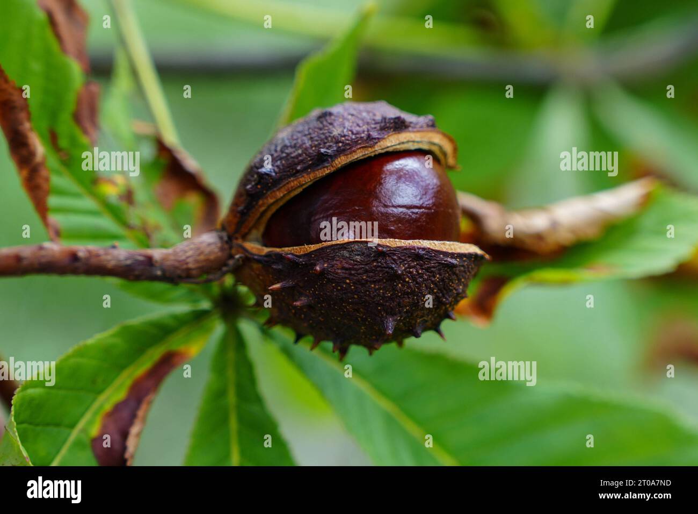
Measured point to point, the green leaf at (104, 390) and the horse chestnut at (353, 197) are 70mm apart.
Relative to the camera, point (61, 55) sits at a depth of 216mm.
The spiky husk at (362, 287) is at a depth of 188mm.
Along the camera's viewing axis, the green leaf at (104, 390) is 211mm out.
